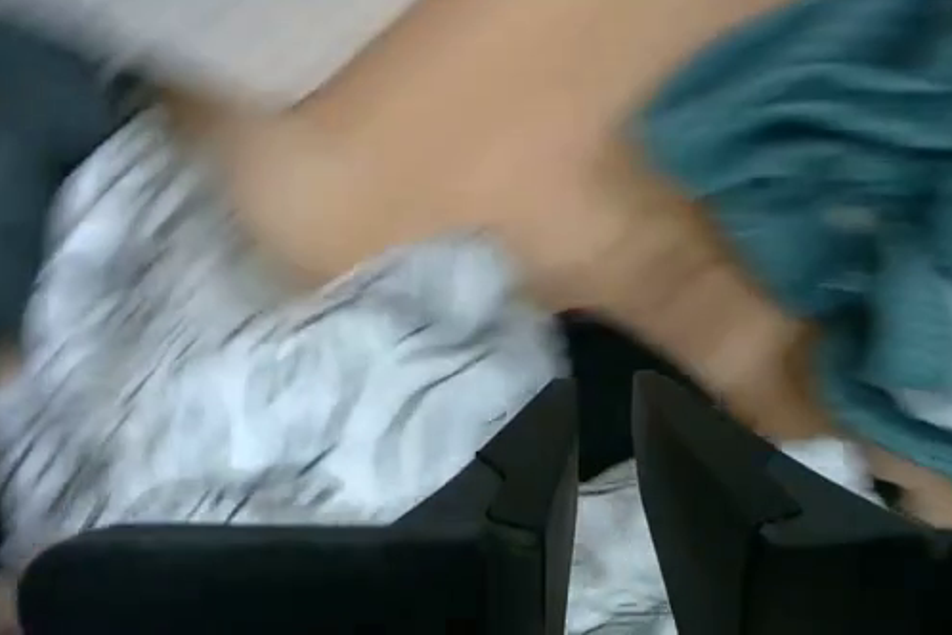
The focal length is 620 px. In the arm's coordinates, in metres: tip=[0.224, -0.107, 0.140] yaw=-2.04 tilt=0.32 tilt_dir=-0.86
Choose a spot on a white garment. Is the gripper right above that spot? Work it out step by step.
White garment: at (216, 402)
Where the gripper would land: (535, 334)
Error right in the picture: about -0.101 m
Error up in the picture: about -0.018 m
Picture right, in the arm's axes = (cos(yaw), sin(yaw)) = (cos(-2.04), sin(-2.04)) = (-0.452, -0.892)
Picture up, in the arm's axes = (-sin(yaw), cos(yaw)) = (0.892, -0.452)
Move = error right * picture right + error up * picture up = -0.101 * (-0.452, -0.892) + (-0.018) * (0.892, -0.452) = (0.030, 0.098) m
Goal = tip + move = (0.224, -0.107) + (0.030, 0.098) = (0.254, -0.009) m
Length of the move = sqrt(0.030^2 + 0.098^2) = 0.102 m
Lined up (within 0.02 m)? 0.102 >= 0.02, so no
